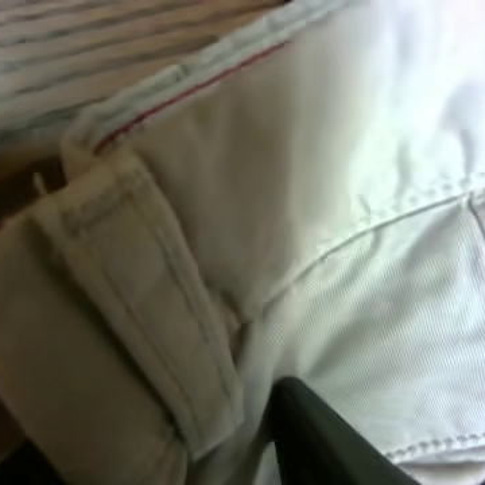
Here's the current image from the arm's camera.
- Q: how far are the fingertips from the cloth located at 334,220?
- About 52mm from the cloth located at 334,220.
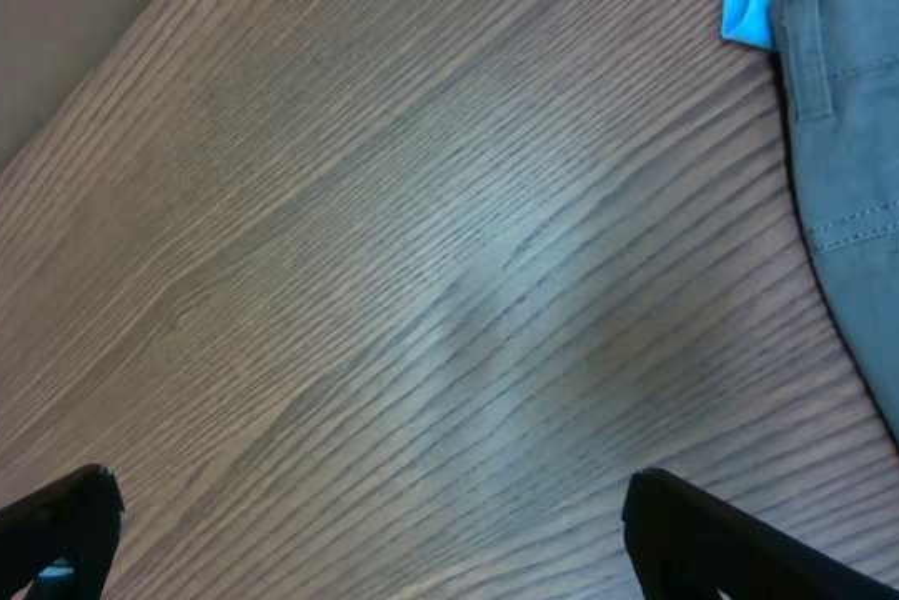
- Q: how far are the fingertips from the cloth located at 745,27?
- About 254mm from the cloth located at 745,27.
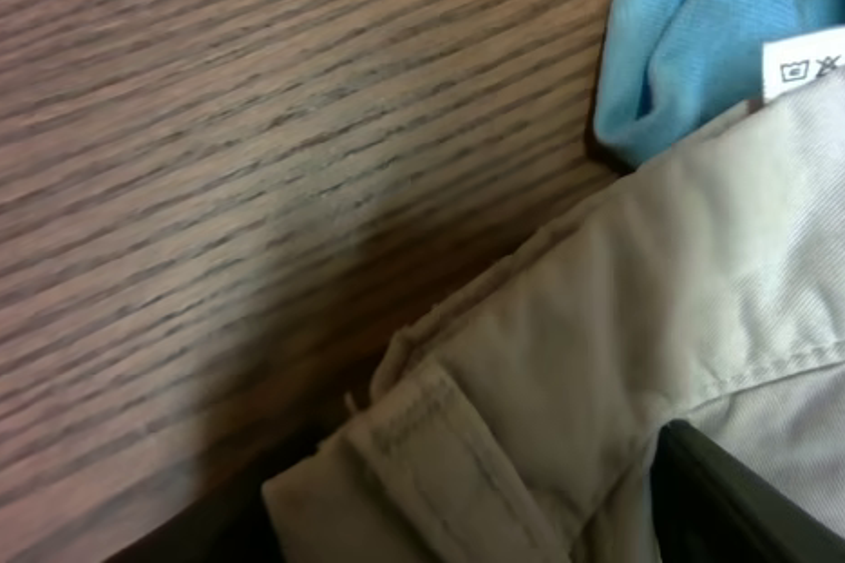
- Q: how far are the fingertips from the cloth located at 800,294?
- About 61mm from the cloth located at 800,294.
